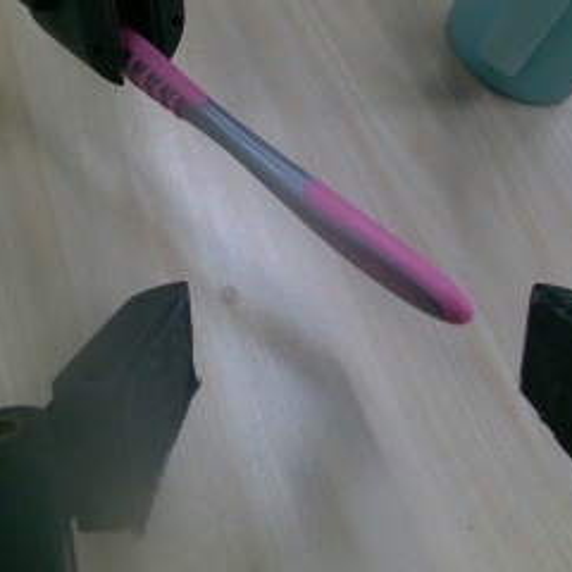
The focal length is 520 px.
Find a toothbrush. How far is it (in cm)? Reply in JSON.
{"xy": [358, 239], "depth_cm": 11.2}
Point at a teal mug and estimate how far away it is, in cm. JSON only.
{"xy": [570, 46], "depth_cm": 19.3}
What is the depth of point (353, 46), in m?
0.215
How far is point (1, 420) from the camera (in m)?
0.065
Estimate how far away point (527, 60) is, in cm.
20.3
